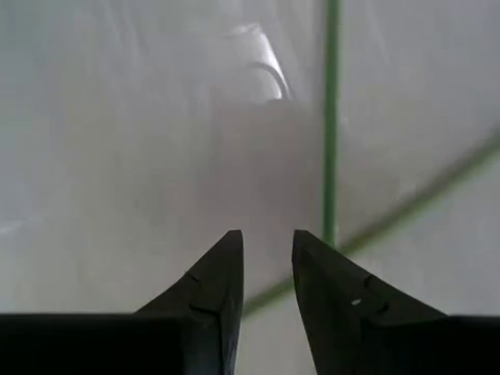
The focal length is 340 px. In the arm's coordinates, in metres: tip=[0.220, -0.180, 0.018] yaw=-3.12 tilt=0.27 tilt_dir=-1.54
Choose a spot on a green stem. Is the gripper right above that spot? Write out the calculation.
Green stem: at (328, 125)
Spot straight below the gripper: (264, 233)
Error right in the picture: about 0.023 m
Error up in the picture: about 0.042 m
Picture right, in the arm's axes = (cos(yaw), sin(yaw)) = (cos(-3.12), sin(-3.12)) = (-1.000, -0.022)
Picture up, in the arm's axes = (-sin(yaw), cos(yaw)) = (0.022, -1.000)
Move = error right * picture right + error up * picture up = 0.023 * (-1.000, -0.022) + 0.042 * (0.022, -1.000) = (-0.022, -0.043) m
Goal = tip + move = (0.220, -0.180) + (-0.022, -0.043) = (0.198, -0.223) m
Distance to move = sqrt((-0.022)^2 + (-0.043)^2) = 0.048 m
Lined up (within 0.02 m)? 0.048 >= 0.02, so no
